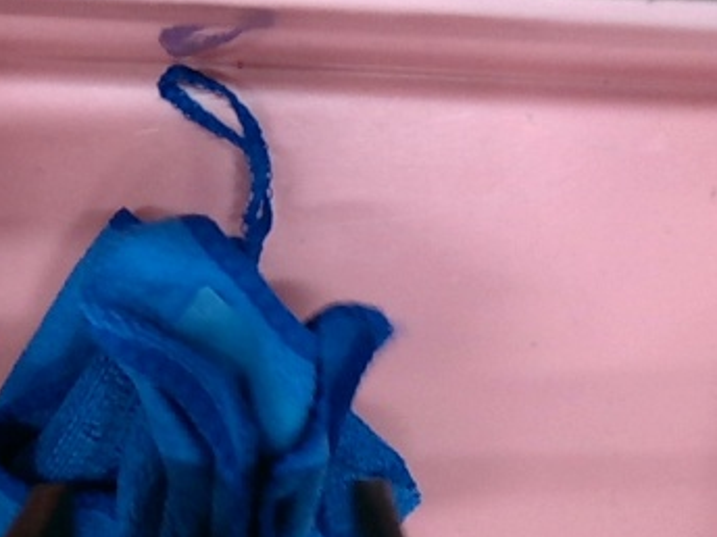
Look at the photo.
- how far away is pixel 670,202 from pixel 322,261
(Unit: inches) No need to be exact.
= 4
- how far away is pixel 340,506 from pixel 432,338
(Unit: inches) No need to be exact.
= 2
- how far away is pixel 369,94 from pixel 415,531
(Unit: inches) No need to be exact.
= 5
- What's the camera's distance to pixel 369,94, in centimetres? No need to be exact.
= 20
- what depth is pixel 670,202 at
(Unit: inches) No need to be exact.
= 9
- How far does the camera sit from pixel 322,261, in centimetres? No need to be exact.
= 21
